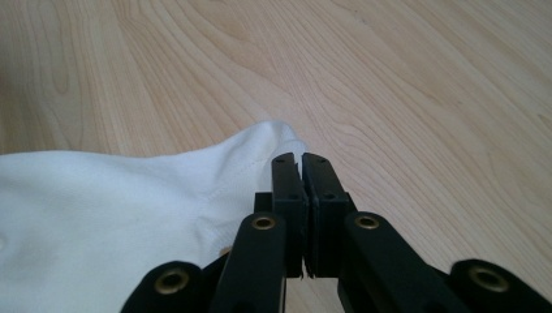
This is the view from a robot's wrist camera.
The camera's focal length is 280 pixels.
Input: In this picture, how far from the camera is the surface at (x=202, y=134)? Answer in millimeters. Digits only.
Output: 175
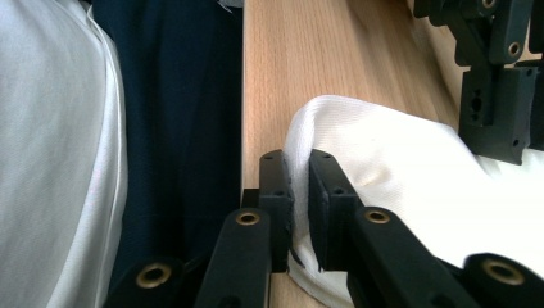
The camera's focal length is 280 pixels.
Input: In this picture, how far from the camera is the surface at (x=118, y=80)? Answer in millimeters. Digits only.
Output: 152
